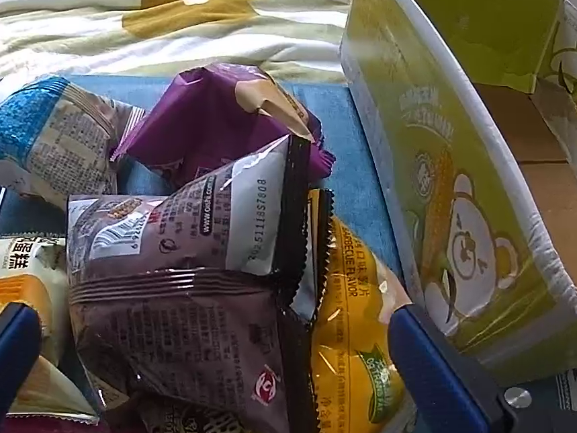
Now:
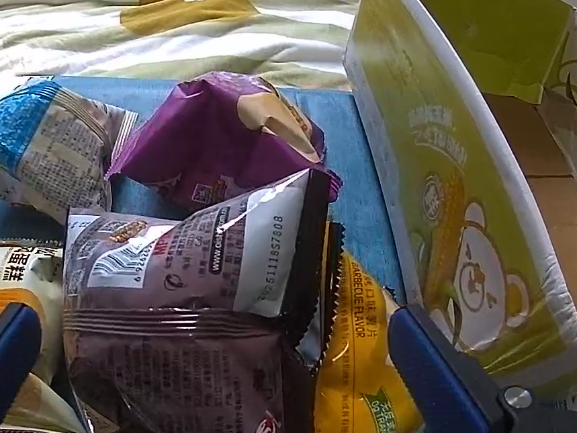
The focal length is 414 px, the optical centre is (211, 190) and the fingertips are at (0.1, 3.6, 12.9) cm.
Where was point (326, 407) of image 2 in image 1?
[322, 364]
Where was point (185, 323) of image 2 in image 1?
[180, 282]
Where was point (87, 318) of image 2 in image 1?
[91, 288]
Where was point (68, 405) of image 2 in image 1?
[74, 384]
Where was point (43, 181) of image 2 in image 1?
[51, 172]
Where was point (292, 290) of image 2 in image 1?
[281, 249]
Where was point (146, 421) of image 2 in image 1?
[150, 381]
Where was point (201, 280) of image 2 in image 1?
[193, 242]
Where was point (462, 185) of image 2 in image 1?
[450, 159]
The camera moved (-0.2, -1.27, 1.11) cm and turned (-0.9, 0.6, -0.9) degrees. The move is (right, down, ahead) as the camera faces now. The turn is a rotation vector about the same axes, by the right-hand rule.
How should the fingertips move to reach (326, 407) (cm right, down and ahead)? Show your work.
In image 1: (322, 364)
Lens distortion: too large to triangulate
Estimated depth: about 12.0 cm
Right of the camera: about 3.8 cm
Down from the camera: about 7.2 cm
From the fingertips = (right, down, depth) - fingertips = (3.8, 7.2, 12.0) - (0.1, 3.6, 12.9) = (3.7, 3.6, -0.9) cm
Between the fingers? no
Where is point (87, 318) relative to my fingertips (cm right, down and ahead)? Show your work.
In image 1: (91, 288)
Lens distortion: too large to triangulate
Estimated depth: about 12.6 cm
Right of the camera: about -4.0 cm
Down from the camera: about 4.2 cm
From the fingertips = (right, down, depth) - fingertips = (-4.0, 4.2, 12.6) - (0.1, 3.6, 12.9) = (-4.1, 0.6, -0.3) cm
Between the fingers? maybe
